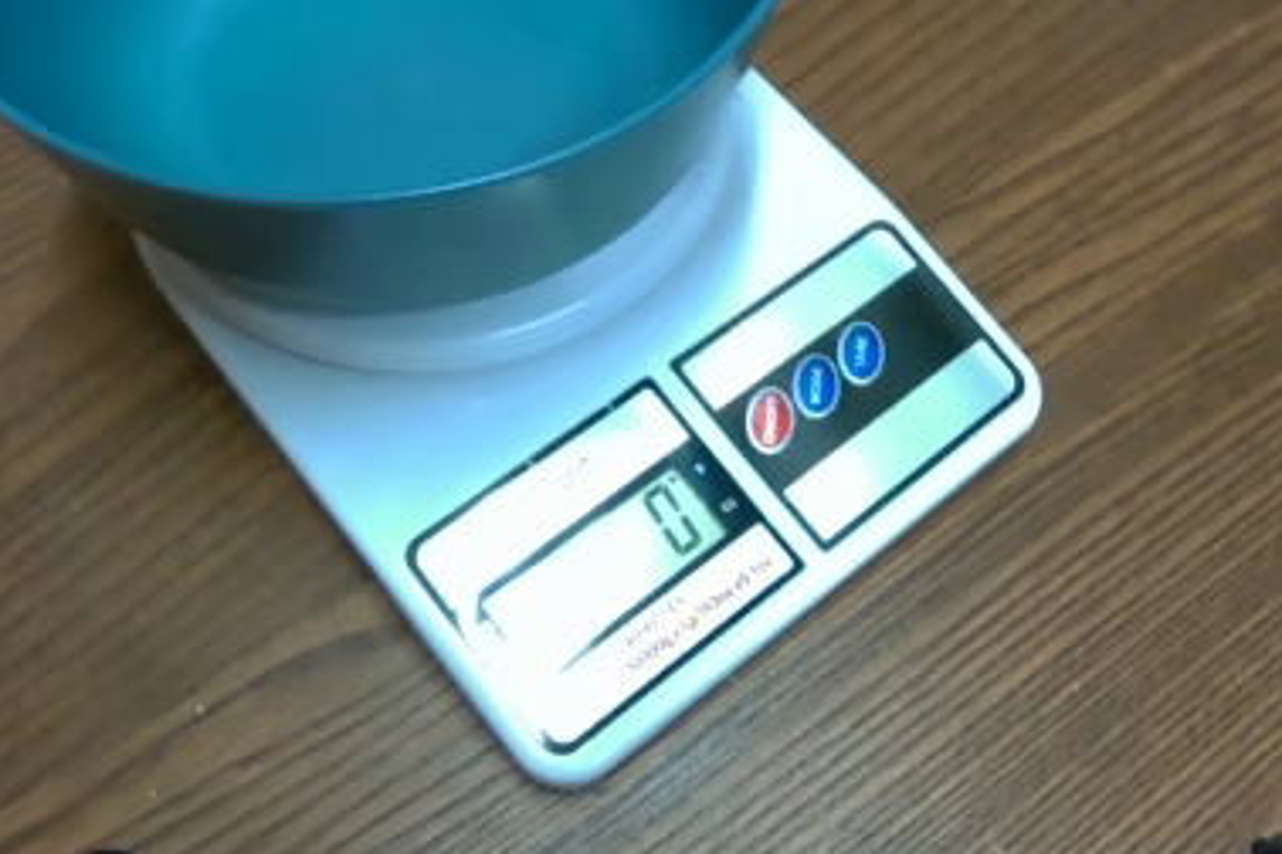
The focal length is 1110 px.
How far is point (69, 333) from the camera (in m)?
0.268
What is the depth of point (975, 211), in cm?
29.9
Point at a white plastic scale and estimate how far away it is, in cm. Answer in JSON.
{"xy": [612, 496], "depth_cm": 24.0}
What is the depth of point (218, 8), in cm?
25.2
